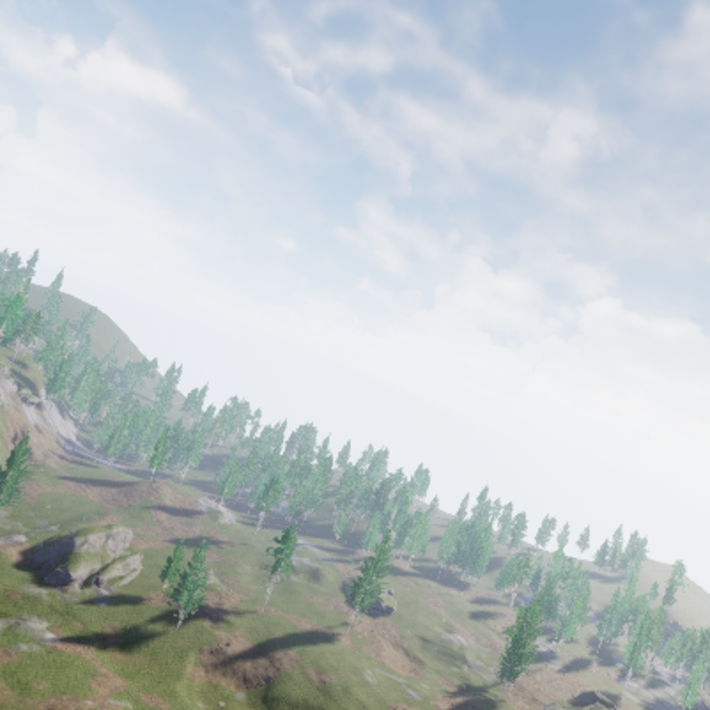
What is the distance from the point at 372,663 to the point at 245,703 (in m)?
20.9

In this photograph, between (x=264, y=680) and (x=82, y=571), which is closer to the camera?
(x=264, y=680)

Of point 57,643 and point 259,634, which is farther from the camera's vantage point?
point 259,634

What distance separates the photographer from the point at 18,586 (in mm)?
68042

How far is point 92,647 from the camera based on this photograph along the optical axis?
62.1m

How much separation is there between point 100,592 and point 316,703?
29.1 metres

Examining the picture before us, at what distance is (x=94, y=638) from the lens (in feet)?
209

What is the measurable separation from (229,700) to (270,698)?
4389 mm

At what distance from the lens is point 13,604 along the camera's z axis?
65194 mm

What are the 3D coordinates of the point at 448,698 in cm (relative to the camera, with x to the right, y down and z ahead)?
(1302, 4524, 7322)

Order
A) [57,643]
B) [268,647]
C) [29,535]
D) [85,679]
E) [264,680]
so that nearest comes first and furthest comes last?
[85,679], [57,643], [264,680], [268,647], [29,535]

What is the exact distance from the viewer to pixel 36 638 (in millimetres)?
59926

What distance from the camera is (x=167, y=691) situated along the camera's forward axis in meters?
60.4

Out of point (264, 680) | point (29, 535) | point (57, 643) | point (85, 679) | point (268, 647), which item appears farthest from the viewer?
point (29, 535)

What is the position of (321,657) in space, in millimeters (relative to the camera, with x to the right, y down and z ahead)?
(-3454, 38552, 72931)

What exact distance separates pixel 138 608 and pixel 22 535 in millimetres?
19876

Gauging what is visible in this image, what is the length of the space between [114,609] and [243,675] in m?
16.8

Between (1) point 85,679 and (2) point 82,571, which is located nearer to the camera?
(1) point 85,679

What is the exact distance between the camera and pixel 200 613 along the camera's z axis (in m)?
73.9

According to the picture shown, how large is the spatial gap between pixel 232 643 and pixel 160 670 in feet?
32.0

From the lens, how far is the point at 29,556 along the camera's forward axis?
7548 centimetres

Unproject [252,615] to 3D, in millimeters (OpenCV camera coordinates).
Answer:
(-12891, 35204, 78688)

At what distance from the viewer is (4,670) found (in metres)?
53.6
